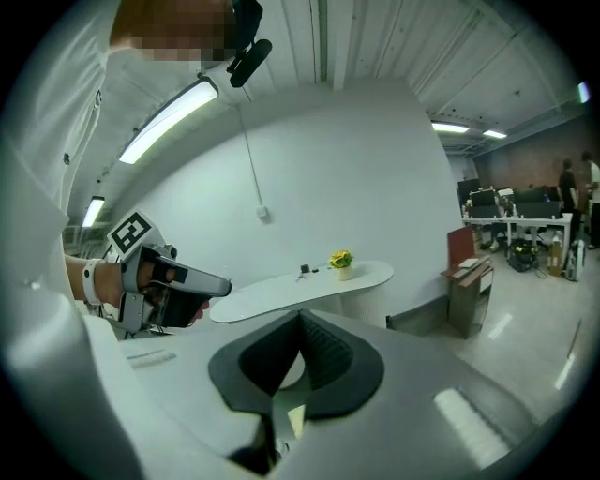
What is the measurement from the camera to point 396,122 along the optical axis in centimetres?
97.5

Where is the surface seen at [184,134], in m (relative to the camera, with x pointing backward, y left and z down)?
(-1.195, 1.398, -1.270)

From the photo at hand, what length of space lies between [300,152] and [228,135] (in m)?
0.790

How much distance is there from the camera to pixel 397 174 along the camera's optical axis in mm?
1031

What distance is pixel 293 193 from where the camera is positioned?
1.143 m

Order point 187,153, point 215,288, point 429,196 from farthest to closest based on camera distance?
point 187,153 > point 429,196 > point 215,288

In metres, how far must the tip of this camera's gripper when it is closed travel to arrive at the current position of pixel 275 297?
0.752

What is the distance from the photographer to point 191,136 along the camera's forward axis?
1202 mm

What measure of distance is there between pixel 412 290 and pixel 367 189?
3.398 ft

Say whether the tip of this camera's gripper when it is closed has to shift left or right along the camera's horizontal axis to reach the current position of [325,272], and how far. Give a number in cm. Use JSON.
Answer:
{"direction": "right", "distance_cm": 19.4}

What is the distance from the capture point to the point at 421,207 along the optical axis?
40.61 inches

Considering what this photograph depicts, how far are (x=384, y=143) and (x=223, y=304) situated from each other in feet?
5.992

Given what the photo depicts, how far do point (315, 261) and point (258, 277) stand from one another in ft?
1.755

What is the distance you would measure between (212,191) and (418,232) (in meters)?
1.962

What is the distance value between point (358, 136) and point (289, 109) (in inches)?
27.75

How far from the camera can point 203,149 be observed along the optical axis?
1196 millimetres

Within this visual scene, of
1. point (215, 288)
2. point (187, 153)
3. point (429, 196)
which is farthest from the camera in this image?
point (187, 153)

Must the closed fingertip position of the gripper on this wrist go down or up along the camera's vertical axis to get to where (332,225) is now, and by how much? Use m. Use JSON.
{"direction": "up", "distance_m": 0.166}

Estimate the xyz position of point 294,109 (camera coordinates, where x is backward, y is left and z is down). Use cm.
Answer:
(-106.9, 4.7, -123.6)

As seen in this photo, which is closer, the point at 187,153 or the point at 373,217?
the point at 373,217

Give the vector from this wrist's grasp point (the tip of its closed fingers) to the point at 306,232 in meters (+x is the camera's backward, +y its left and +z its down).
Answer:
(-1.052, -0.058, -0.113)

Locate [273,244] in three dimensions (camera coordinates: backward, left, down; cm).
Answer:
(-119.7, 22.6, 4.2)

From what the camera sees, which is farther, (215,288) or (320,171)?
(320,171)

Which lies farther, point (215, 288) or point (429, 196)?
point (429, 196)

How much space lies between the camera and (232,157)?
1171mm

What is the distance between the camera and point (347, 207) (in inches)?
43.60

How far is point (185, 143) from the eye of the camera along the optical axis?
3.994 feet
